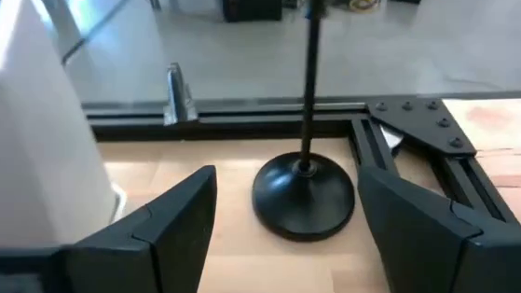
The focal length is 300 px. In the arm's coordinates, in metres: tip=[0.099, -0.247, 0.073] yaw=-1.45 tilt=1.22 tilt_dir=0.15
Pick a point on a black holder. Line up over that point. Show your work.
Black holder: at (305, 188)
Going straight down, the gripper lands at: (296, 282)
Offset right in the image ~ 0.009 m
Offset up in the image ~ 0.049 m
Image right, in the arm's axes = (cos(yaw), sin(yaw)) = (cos(-1.45), sin(-1.45)) = (0.121, -0.993)
Image up, in the arm's axes = (-sin(yaw), cos(yaw)) = (0.993, 0.121)
Move = offset right * image right + offset up * image up = 0.009 * (0.121, -0.993) + 0.049 * (0.993, 0.121) = (0.050, -0.003) m
Goal = tip + move = (0.099, -0.247) + (0.050, -0.003) = (0.149, -0.250) m
Distance to move = sqrt(0.050**2 + (-0.003)**2) = 0.050 m
Lined up before moving (within 0.02 m)? 0.050 >= 0.02, so no
